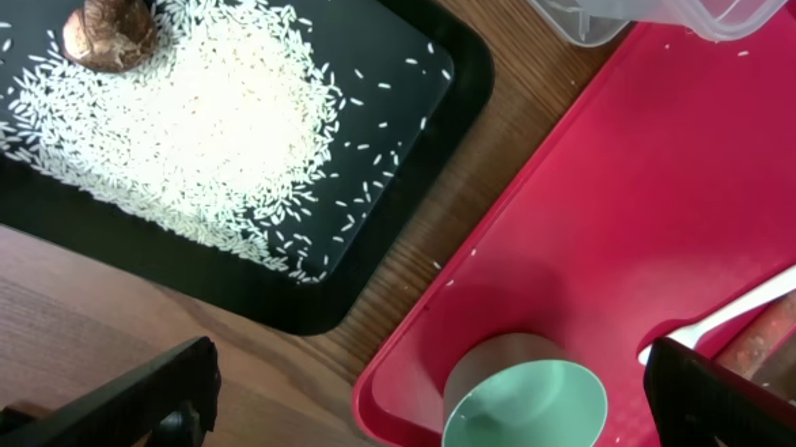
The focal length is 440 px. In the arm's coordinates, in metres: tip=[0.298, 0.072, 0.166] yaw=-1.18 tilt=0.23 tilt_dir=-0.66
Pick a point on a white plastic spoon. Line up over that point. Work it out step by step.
White plastic spoon: pixel (789, 281)
Where the gripper would land: (375, 161)
Error right in the picture ≈ 0.331 m
Error up in the picture ≈ -0.113 m
Picture right, in the arm's axes = (cos(yaw), sin(yaw)) = (cos(-1.18), sin(-1.18)) = (0.381, -0.925)
Picture up, in the arm's axes = (-sin(yaw), cos(yaw)) = (0.925, 0.381)
Move = error right × picture right + error up × picture up = 0.331 × (0.381, -0.925) + (-0.113) × (0.925, 0.381) = (0.022, -0.349) m
Goal = tip + move = (0.298, 0.072) + (0.022, -0.349) = (0.320, -0.277) m
Length of the move = √(0.022² + (-0.349)²) = 0.350 m
Lined up before moving (within 0.02 m)? 0.350 ≥ 0.02, so no
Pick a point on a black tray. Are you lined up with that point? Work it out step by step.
Black tray: pixel (46, 208)
Where the gripper would land: (375, 161)
Error right in the picture ≈ -0.166 m
Error up in the picture ≈ -0.014 m
Picture right, in the arm's axes = (cos(yaw), sin(yaw)) = (cos(-1.18), sin(-1.18)) = (0.381, -0.925)
Picture up, in the arm's axes = (-sin(yaw), cos(yaw)) = (0.925, 0.381)
Move = error right × picture right + error up × picture up = -0.166 × (0.381, -0.925) + (-0.014) × (0.925, 0.381) = (-0.076, 0.148) m
Goal = tip + move = (0.298, 0.072) + (-0.076, 0.148) = (0.222, 0.220) m
Length of the move = √((-0.076)² + 0.148²) = 0.166 m
Lined up (within 0.02 m)? 0.166 ≥ 0.02, so no
